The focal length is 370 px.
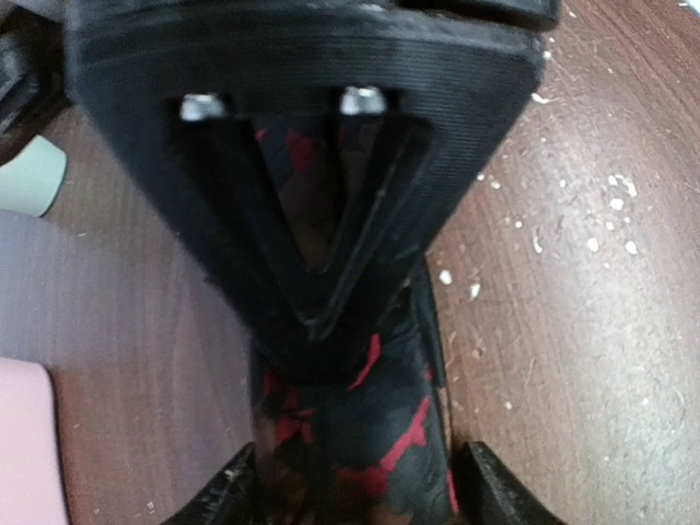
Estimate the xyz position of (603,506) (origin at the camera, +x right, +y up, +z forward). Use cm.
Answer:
(7.3, -7.0, 7.8)

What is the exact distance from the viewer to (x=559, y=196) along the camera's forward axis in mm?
104

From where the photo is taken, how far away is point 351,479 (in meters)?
0.070

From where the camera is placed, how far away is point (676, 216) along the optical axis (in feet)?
0.291

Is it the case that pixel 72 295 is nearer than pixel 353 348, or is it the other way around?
pixel 353 348

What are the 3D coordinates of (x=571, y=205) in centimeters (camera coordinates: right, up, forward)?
(6.7, 2.2, 10.2)

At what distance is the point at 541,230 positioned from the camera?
10.4 centimetres

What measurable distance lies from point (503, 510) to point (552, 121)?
119mm

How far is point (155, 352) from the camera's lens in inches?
5.71

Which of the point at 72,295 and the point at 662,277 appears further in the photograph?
the point at 72,295

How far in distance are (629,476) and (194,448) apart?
0.513ft

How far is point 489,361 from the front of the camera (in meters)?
0.101

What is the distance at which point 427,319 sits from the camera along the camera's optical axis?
0.294 ft

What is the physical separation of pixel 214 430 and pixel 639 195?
0.571 ft

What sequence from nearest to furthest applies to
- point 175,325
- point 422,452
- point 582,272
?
point 422,452 < point 582,272 < point 175,325

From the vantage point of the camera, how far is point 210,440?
4.96 inches

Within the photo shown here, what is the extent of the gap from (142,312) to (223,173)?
13.2cm

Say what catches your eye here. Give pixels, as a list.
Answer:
- tie (372,438)
